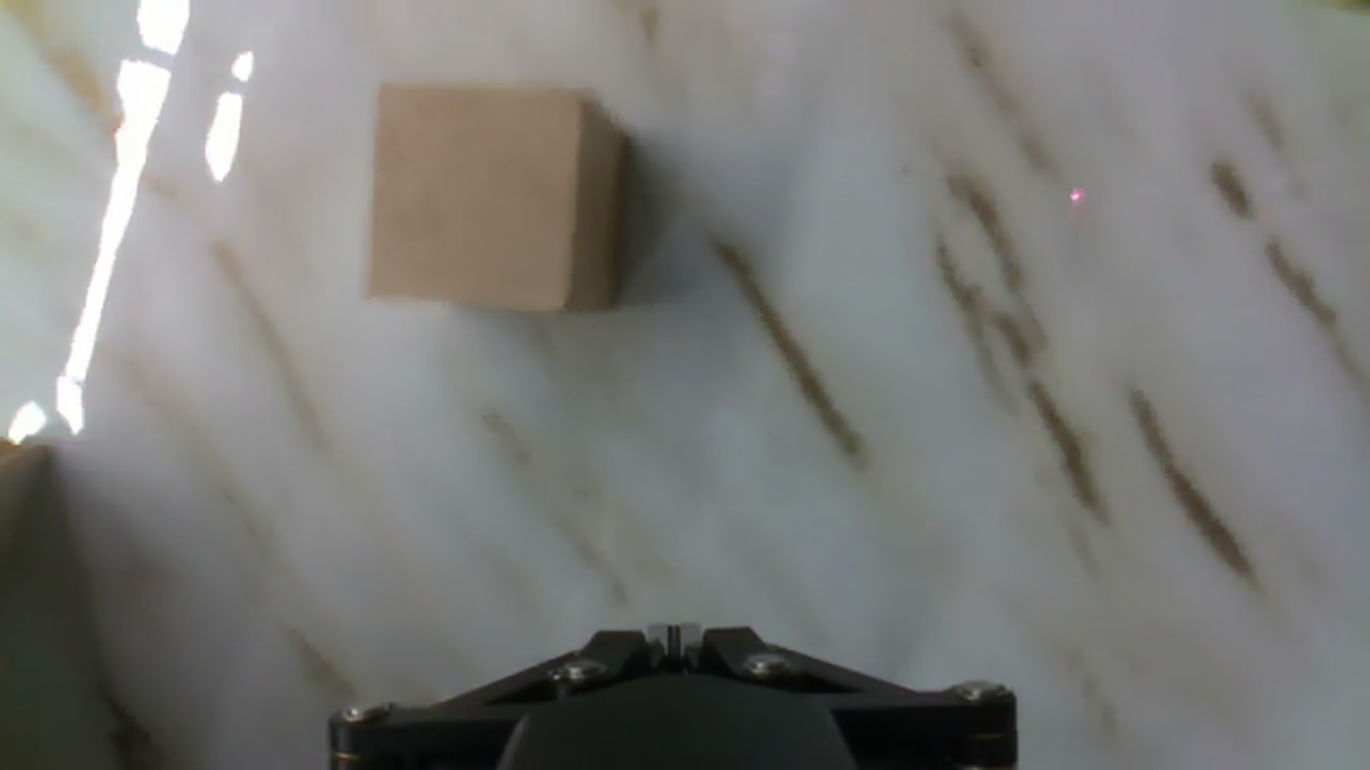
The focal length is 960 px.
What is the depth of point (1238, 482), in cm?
30.1
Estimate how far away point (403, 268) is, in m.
0.269
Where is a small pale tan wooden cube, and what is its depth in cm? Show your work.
Position in the image: (497, 157)
Opposite edges: (493, 306), (503, 90)
Span in the image = sqrt((503 - 493)**2 + (306 - 90)**2) = 216 px
Real span ~ 5.9 cm
Depth = focal length * real span / span in the image = 960 * 5.9 / 216 = 26.2 cm
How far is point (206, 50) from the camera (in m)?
0.336
